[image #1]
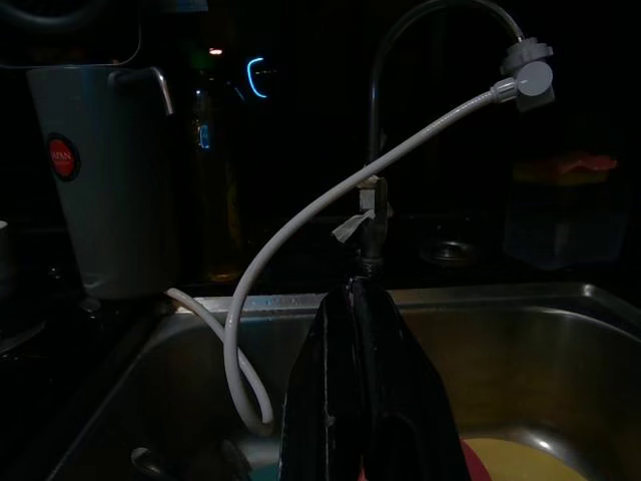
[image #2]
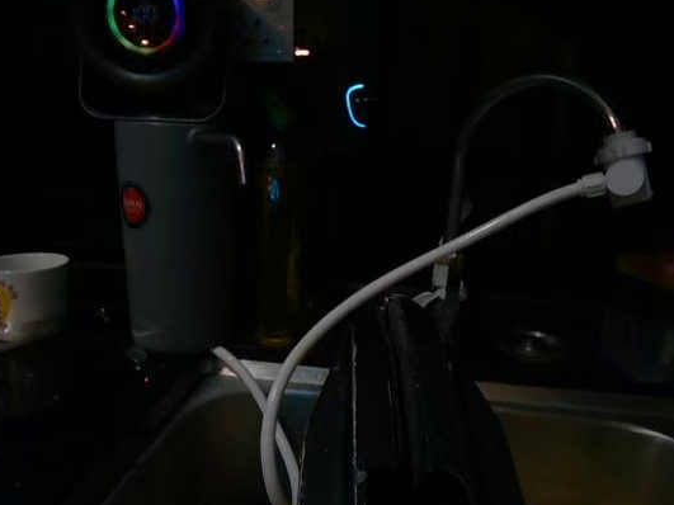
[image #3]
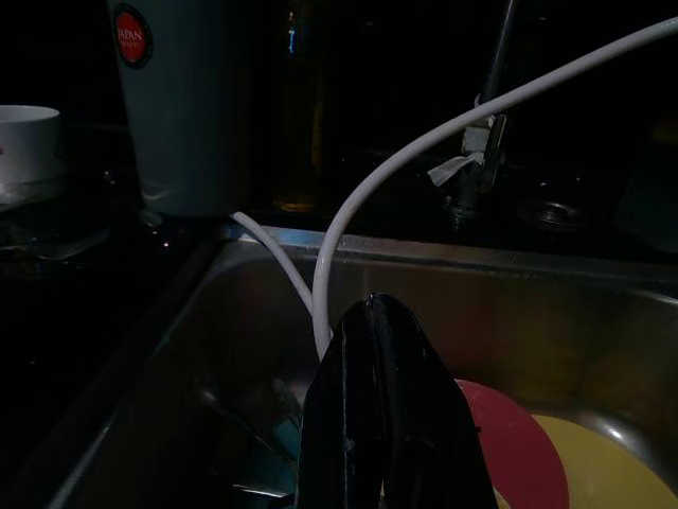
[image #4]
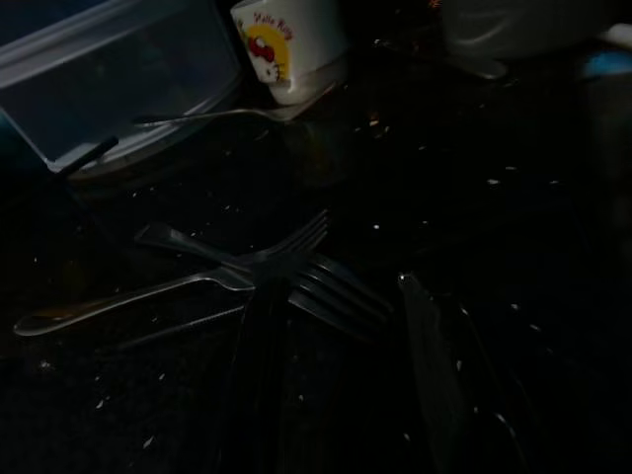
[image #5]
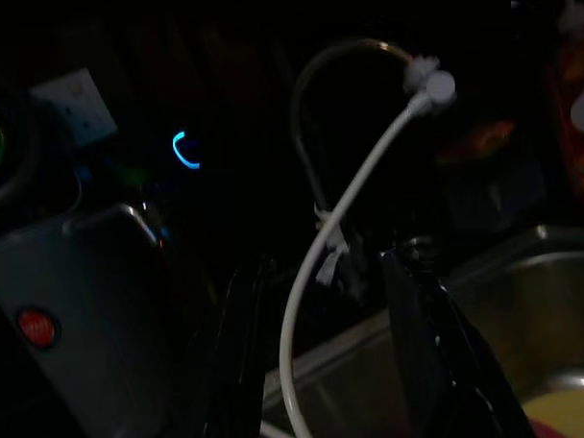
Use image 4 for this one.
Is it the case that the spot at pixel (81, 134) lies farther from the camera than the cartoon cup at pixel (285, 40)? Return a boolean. True
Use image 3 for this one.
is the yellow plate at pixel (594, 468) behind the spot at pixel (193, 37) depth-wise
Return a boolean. True
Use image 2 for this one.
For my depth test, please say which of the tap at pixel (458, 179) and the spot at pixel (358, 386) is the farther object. tap at pixel (458, 179)
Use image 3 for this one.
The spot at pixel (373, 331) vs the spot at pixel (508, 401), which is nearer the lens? spot at pixel (373, 331)
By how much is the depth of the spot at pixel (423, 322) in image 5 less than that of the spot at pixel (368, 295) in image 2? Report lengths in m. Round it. 0.37
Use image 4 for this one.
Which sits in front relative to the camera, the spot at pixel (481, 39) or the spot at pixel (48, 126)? spot at pixel (481, 39)
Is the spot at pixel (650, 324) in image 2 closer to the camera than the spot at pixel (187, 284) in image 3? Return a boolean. False
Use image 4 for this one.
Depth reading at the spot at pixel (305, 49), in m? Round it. 0.30
